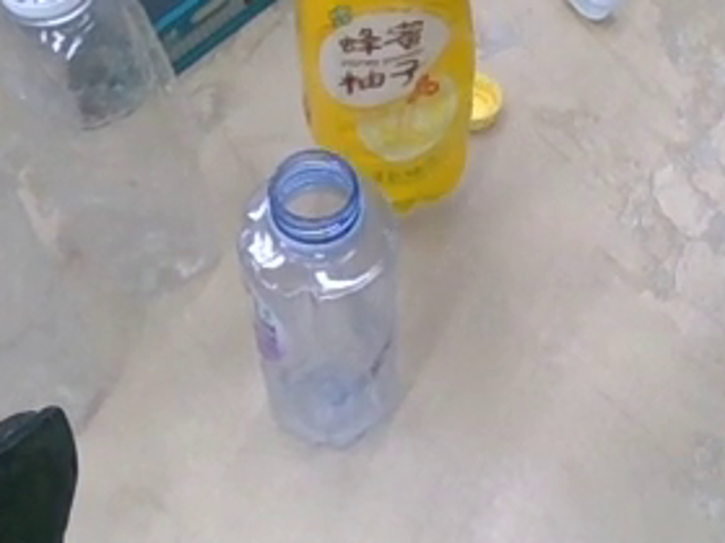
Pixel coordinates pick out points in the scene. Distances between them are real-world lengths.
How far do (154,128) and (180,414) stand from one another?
14.1cm

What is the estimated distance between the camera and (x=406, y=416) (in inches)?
20.26

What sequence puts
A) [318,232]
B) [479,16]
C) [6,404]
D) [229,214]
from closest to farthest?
[318,232]
[6,404]
[229,214]
[479,16]

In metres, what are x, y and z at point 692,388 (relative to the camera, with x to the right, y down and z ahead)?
(0.155, 0.055, 0.516)

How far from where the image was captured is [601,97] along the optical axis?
1.949 feet

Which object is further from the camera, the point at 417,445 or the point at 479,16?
the point at 479,16

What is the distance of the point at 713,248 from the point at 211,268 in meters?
0.249

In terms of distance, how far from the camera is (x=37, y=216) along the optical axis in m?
0.568

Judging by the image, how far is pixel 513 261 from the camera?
550 millimetres

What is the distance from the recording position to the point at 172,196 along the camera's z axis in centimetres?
49.5

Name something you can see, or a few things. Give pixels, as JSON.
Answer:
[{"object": "small yellow screw cap", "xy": [484, 100]}, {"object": "blue neck ring", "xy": [315, 227]}]

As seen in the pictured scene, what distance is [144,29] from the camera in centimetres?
42.0

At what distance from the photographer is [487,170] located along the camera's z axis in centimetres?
57.5

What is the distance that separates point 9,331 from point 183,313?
0.397 feet

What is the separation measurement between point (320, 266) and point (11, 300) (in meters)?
0.122

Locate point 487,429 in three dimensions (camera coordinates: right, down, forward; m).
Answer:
(0.058, 0.072, 0.510)

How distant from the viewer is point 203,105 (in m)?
0.599

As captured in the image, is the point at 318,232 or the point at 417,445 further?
the point at 417,445
